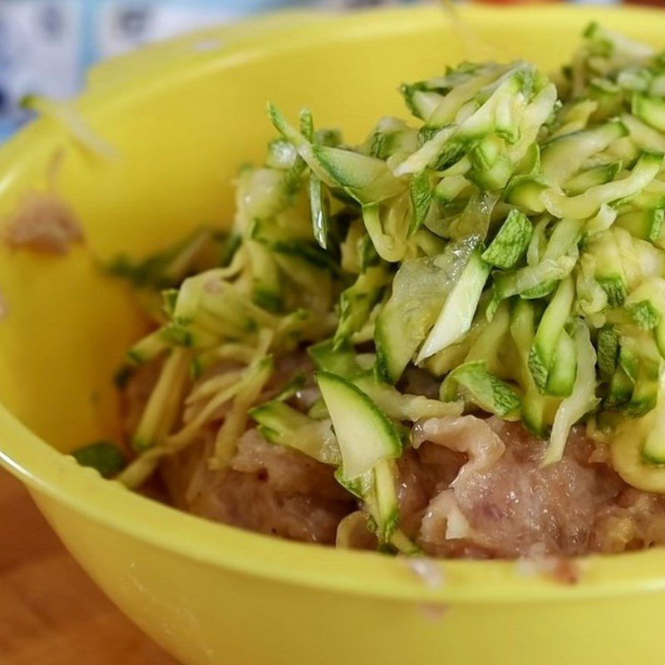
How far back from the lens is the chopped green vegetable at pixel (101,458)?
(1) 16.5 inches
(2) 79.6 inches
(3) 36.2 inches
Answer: (1) 16.5 inches
